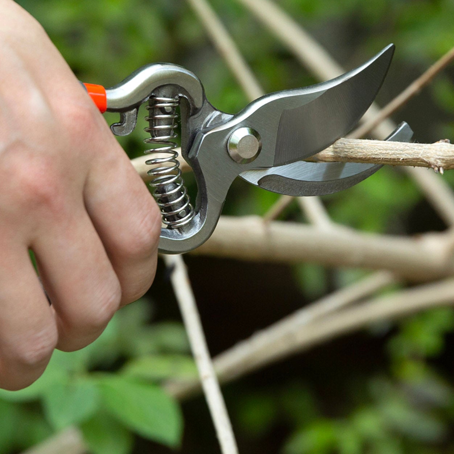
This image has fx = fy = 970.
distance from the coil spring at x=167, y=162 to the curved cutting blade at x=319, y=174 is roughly 6.3 centimeters
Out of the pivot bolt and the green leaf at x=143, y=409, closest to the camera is the pivot bolt.
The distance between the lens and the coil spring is 35.2 centimeters.
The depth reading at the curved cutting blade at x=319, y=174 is 37.9 centimeters.
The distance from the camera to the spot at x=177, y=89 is 35.1 centimeters.
